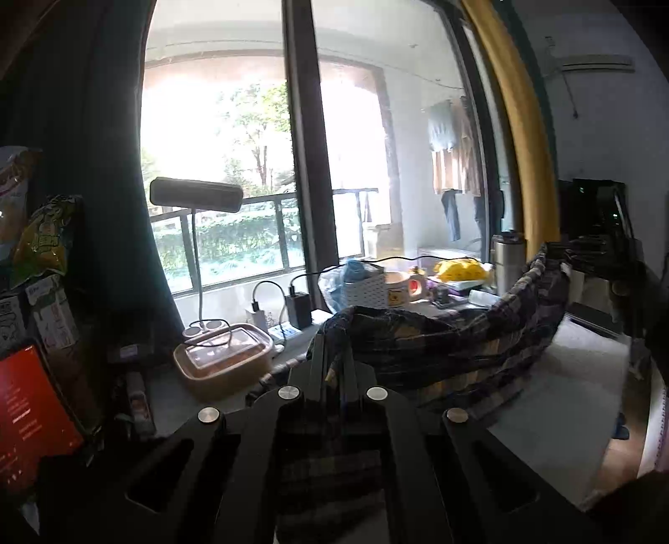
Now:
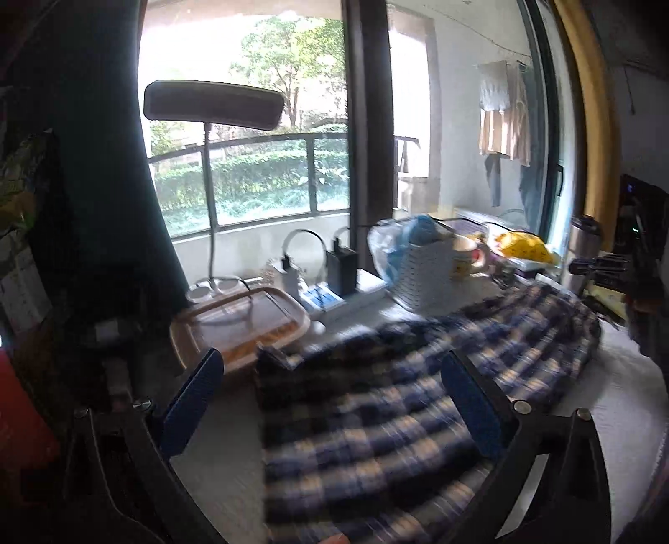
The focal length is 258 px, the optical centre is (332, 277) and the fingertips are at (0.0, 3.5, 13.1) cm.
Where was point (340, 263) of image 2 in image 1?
[294, 303]
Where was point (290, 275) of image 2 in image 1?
[259, 315]
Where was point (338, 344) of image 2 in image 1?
[295, 362]
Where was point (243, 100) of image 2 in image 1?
[217, 192]
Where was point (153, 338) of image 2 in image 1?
[160, 362]
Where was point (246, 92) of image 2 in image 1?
[219, 186]
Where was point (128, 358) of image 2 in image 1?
[143, 374]
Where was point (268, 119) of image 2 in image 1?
[234, 203]
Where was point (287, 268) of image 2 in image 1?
[256, 310]
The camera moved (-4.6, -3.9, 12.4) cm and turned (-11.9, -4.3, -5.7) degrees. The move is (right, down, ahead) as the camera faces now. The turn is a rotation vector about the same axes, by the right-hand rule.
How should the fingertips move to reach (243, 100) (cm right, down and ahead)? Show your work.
Same point in image 1: (217, 192)
Lens distortion: too large to triangulate
Depth by eye: about 20.4 cm
Right of the camera: about -9.0 cm
Down from the camera: about -17.8 cm
From the fingertips = (right, down, depth) - fingertips = (-9.0, -17.8, 20.4) - (0.0, 3.5, 13.1) = (-9.0, -21.3, 7.3) cm
If I closed now, would that point be between the fingertips? no
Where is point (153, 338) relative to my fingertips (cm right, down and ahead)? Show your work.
Same point in image 1: (160, 362)
Lens distortion: too large to triangulate
Depth by eye: about 24.2 cm
Right of the camera: about -21.0 cm
Down from the camera: about 7.2 cm
From the fingertips = (right, down, depth) - fingertips = (-21.0, 7.2, 24.2) - (0.0, 3.5, 13.1) = (-21.0, 3.7, 11.1) cm
If I closed now, would that point be between the fingertips? no
